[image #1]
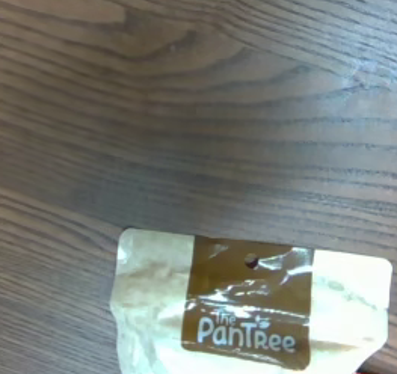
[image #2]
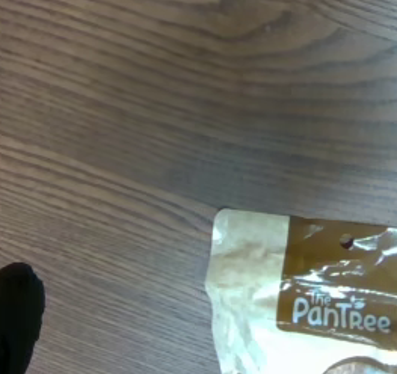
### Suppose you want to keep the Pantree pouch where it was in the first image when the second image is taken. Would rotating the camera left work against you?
Yes

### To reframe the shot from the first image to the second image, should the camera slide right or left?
Left

